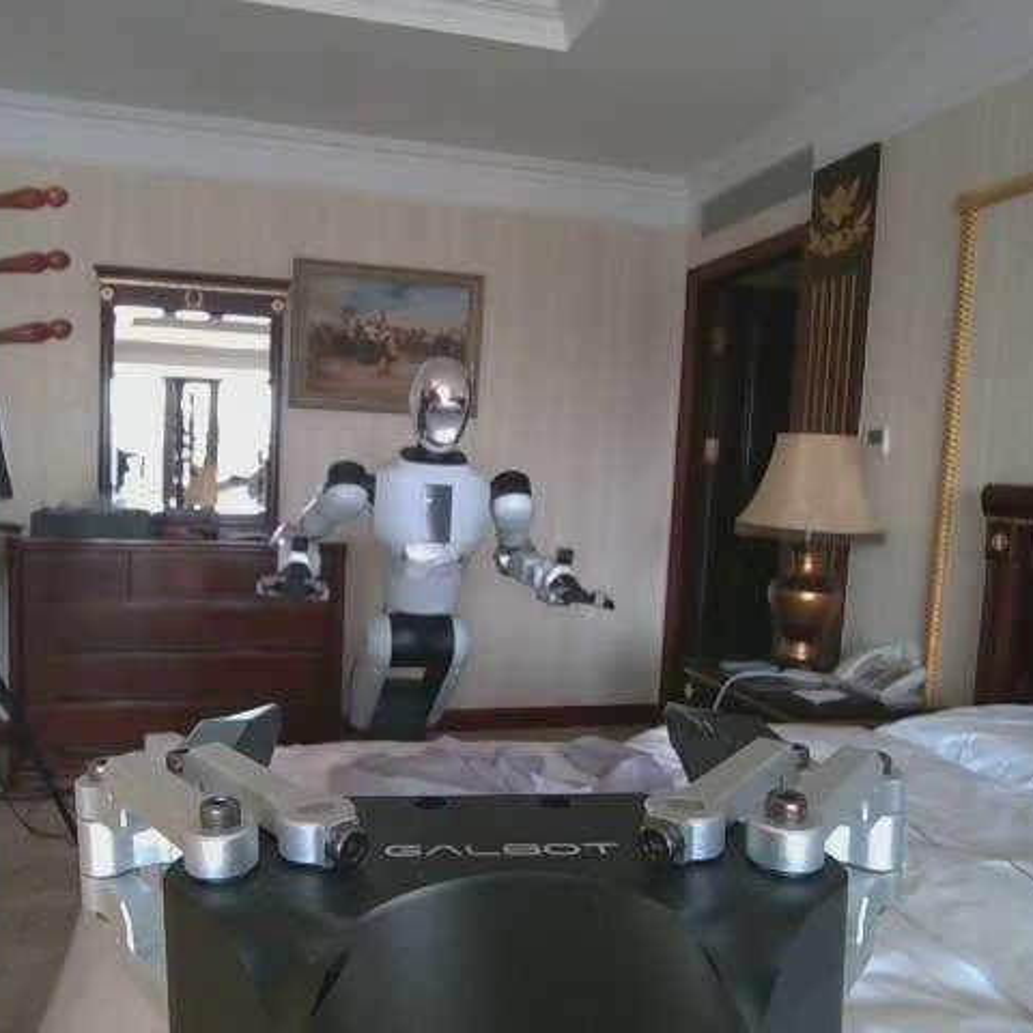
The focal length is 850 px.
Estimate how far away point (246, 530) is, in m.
3.376
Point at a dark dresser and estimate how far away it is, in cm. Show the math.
Pixel: (158, 648)
Edge pixels: (11, 657), (338, 657)
Span in the image = 338 - 11 = 327 px
Physical span ~ 114.3 cm
Distance from the camera = focal length * physical span / span in the image = 850 * 114.3 / 327 = 297.1 cm
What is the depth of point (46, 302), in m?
3.282
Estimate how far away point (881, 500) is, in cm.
266.1
